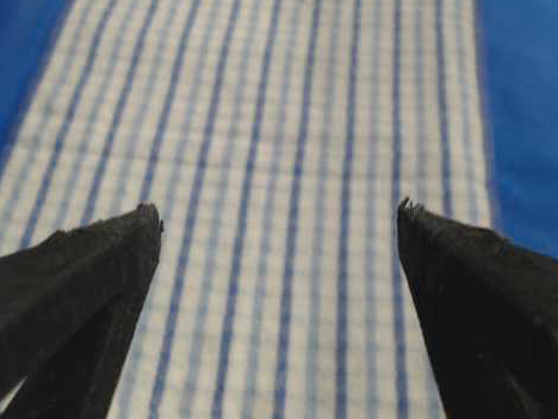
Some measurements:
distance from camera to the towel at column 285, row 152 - 42.8 cm.
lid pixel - Lid not found.
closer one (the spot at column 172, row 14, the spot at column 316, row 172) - The spot at column 316, row 172.
